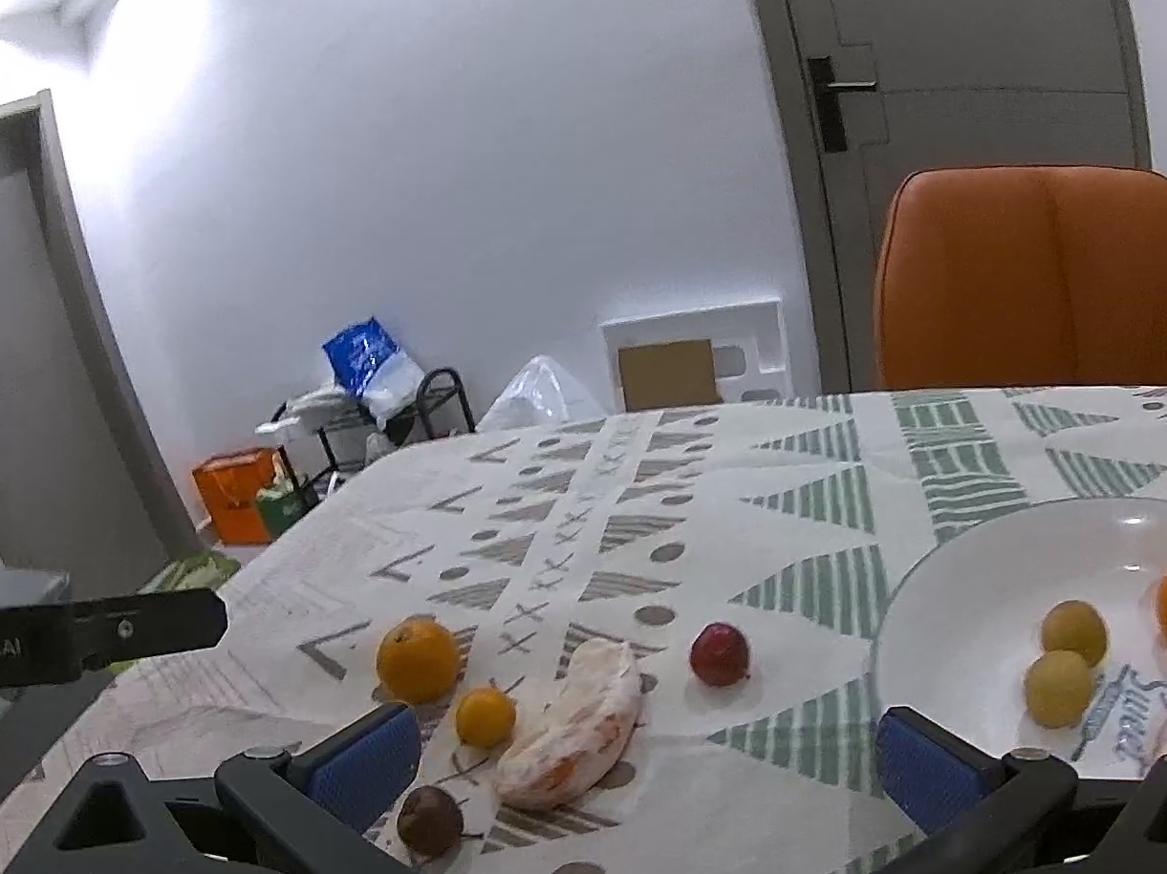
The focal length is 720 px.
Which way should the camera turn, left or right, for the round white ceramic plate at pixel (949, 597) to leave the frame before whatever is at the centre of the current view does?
left
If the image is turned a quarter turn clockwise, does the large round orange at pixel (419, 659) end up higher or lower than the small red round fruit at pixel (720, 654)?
higher
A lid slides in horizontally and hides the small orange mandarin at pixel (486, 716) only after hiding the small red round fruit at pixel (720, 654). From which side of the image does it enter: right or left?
right
